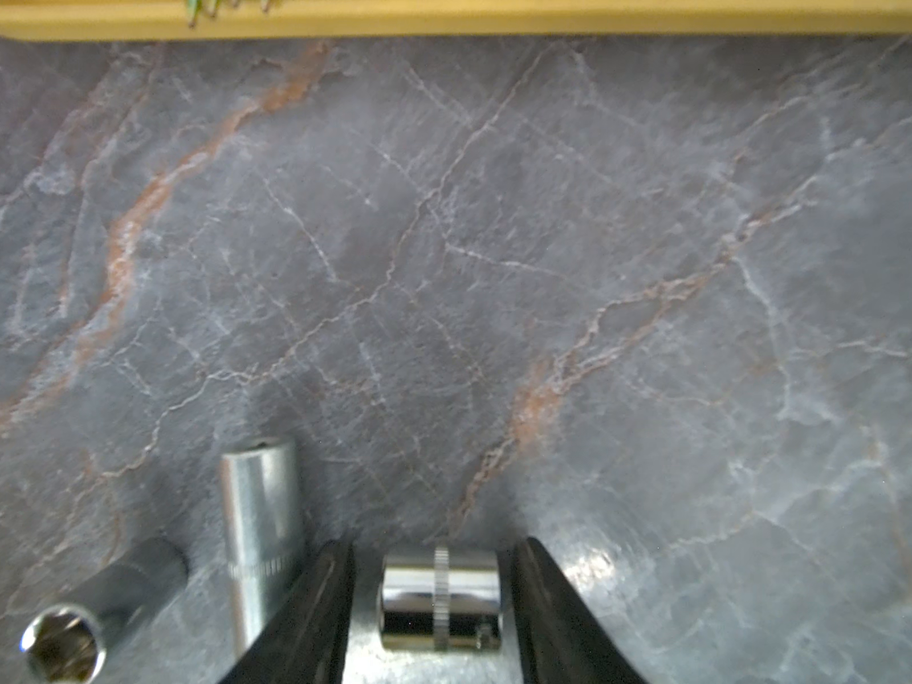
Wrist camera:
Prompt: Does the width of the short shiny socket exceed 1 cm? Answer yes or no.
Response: Yes.

